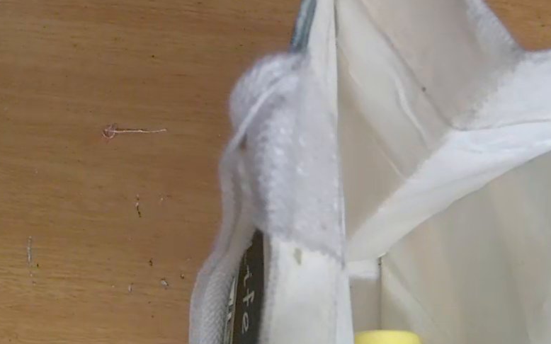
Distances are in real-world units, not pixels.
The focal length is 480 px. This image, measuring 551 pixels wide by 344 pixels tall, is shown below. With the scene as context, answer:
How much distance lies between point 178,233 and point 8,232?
0.127 meters

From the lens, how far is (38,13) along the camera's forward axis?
0.435 metres

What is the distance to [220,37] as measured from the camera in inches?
16.89

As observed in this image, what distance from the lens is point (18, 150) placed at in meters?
0.379

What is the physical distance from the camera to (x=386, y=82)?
0.434 feet

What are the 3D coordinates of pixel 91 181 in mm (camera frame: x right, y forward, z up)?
(-142, 368, -9)

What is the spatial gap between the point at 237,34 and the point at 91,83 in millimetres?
129

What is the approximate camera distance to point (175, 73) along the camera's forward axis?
41.2 cm

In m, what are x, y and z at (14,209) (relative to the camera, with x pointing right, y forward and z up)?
(-0.198, 0.357, -0.028)

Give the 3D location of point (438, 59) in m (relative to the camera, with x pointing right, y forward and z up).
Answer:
(0.040, 0.124, 0.025)

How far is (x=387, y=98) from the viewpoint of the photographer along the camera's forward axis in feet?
0.443

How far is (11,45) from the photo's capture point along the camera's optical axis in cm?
42.1

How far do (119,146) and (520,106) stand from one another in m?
0.312

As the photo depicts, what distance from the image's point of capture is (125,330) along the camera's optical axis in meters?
0.319

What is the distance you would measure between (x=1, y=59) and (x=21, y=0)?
5.9cm

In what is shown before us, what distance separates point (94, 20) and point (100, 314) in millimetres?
243

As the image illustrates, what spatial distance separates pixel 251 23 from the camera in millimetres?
437
